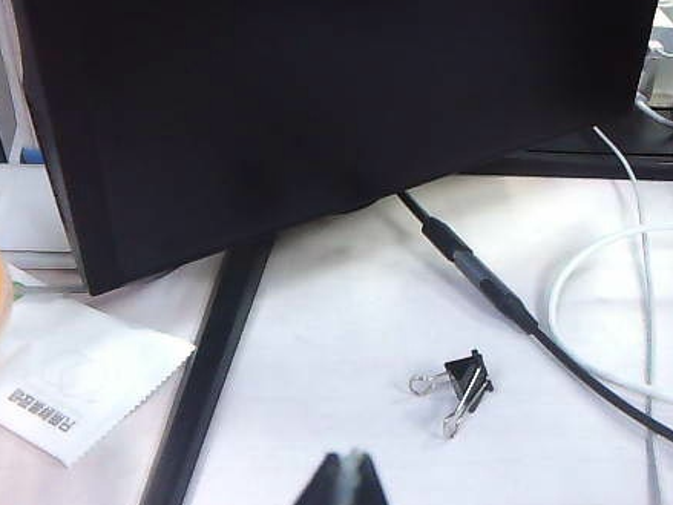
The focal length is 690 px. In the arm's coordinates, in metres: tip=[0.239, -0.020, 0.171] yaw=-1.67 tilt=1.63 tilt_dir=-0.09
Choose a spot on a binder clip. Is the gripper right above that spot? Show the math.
Binder clip: pixel (465, 373)
Spot straight below the gripper: below the picture
Offset right in the picture ≈ 0.034 m
Offset up in the picture ≈ 0.170 m
Picture right, in the arm's axes = (cos(yaw), sin(yaw)) = (cos(-1.67), sin(-1.67)) = (-0.099, -0.995)
Picture up, in the arm's axes = (-sin(yaw), cos(yaw)) = (0.995, -0.099)
Move = offset right * picture right + offset up * picture up = 0.034 * (-0.099, -0.995) + 0.170 * (0.995, -0.099) = (0.166, -0.051) m
Goal = tip + move = (0.239, -0.020) + (0.166, -0.051) = (0.405, -0.071) m
Length of the move = sqrt(0.166^2 + (-0.051)^2) = 0.174 m
Lined up (within 0.02 m)? 0.174 >= 0.02, so no
